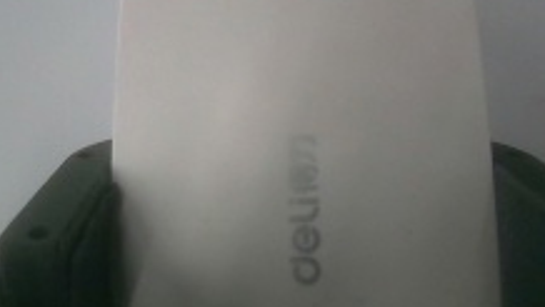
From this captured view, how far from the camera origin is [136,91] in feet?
0.277

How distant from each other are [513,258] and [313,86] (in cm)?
3.9

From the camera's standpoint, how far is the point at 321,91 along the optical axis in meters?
0.084

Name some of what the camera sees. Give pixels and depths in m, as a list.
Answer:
- white eraser [301,153]: 0.082 m

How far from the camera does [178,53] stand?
8.6 centimetres

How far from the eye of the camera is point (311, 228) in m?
0.080

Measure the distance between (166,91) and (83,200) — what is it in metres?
0.021

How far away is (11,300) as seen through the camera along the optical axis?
6.7 centimetres

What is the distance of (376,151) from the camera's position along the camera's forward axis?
0.273 ft

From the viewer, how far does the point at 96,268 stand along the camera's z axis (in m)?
0.075

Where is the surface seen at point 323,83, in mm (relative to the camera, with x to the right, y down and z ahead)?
(8, -11, 85)

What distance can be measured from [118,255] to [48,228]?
1.5cm

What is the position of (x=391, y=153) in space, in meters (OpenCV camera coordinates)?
(0.018, 0.000, 0.083)

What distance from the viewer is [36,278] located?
0.216ft

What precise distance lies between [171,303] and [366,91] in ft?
0.143
